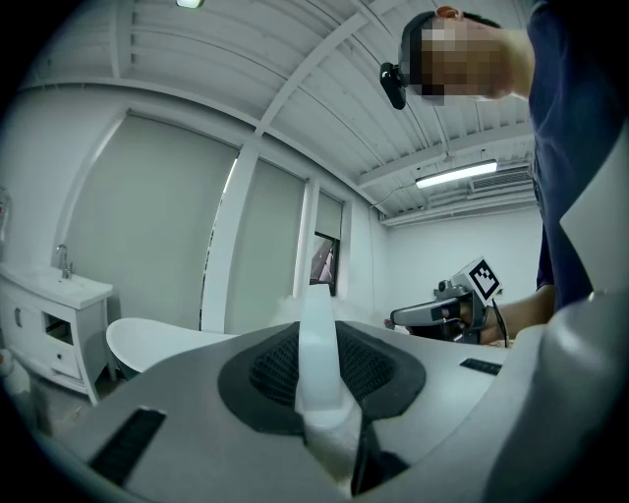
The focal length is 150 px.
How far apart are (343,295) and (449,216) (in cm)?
253.7

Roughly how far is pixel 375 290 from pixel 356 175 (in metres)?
2.10

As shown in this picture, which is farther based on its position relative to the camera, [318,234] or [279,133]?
[318,234]

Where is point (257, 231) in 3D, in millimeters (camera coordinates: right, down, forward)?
(-632, -217, 1531)

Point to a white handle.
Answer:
[316, 340]

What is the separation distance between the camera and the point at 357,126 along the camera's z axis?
136.6cm

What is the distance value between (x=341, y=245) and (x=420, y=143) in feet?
6.01

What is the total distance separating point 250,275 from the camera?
1446 mm

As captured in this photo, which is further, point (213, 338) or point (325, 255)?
point (325, 255)

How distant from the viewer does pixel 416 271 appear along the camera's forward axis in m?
2.64

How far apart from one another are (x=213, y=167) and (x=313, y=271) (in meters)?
1.80

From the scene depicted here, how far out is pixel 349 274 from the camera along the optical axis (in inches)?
86.80

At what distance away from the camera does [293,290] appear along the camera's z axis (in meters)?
1.76

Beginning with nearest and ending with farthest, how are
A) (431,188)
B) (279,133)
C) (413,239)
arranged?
(279,133), (431,188), (413,239)

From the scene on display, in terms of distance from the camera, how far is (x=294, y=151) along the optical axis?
5.554 feet

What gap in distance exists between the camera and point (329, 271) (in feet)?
7.88

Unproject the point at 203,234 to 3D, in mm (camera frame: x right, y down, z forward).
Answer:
(-1028, -158, 1176)

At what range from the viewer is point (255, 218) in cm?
152.1
